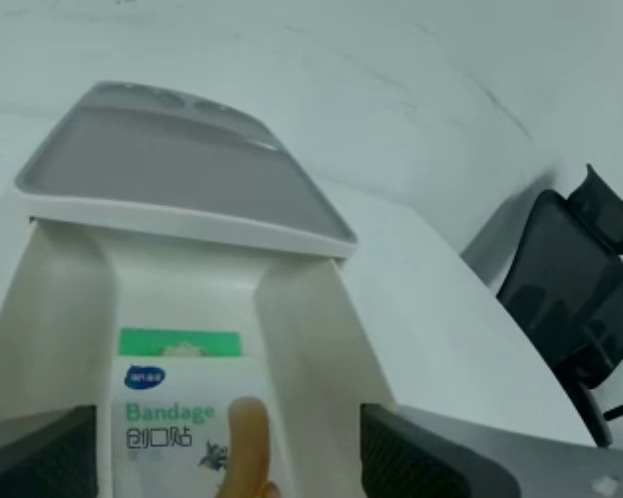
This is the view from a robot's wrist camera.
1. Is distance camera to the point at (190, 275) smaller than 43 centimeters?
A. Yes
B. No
A
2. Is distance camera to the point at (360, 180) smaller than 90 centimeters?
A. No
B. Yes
B
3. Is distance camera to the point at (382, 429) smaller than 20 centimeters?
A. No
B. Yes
B
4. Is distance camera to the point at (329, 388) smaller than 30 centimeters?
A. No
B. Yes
B
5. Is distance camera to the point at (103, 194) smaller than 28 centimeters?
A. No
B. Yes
B
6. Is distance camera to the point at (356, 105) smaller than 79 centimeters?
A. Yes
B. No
A
